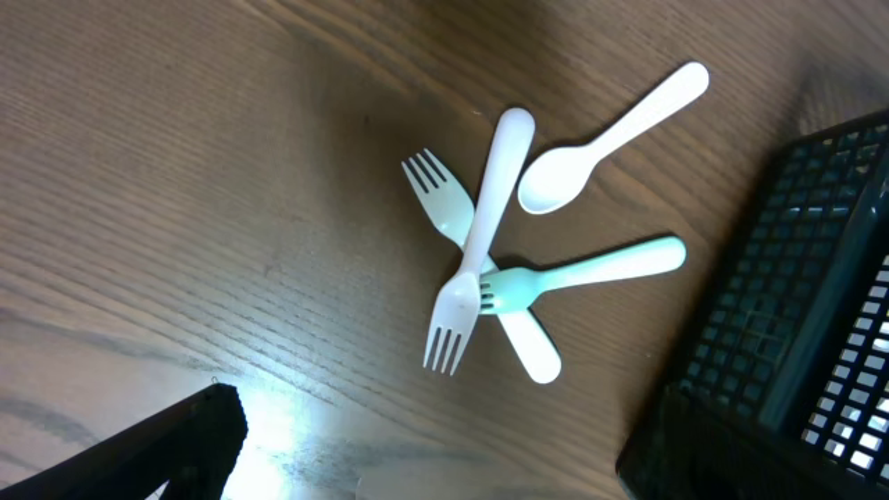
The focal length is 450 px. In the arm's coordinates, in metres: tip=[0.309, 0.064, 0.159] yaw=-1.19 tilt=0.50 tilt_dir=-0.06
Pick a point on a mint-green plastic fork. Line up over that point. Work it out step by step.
Mint-green plastic fork: at (514, 286)
Spot straight below the gripper: (377, 305)
Offset right in the picture ~ 0.079 m
Offset up in the picture ~ 0.011 m
Picture right, in the arm's axes = (cos(yaw), sin(yaw)) = (cos(-1.19), sin(-1.19)) = (0.372, -0.928)
Picture up, in the arm's axes = (-sin(yaw), cos(yaw)) = (0.928, 0.372)
Move = offset right * picture right + offset up * picture up = 0.079 * (0.372, -0.928) + 0.011 * (0.928, 0.372) = (0.040, -0.069) m
New position = tip + move = (0.309, 0.064) + (0.040, -0.069) = (0.349, -0.005) m
Length of the move = sqrt(0.040**2 + (-0.069)**2) = 0.080 m
Already lined up (within 0.02 m)? 0.080 >= 0.02, so no
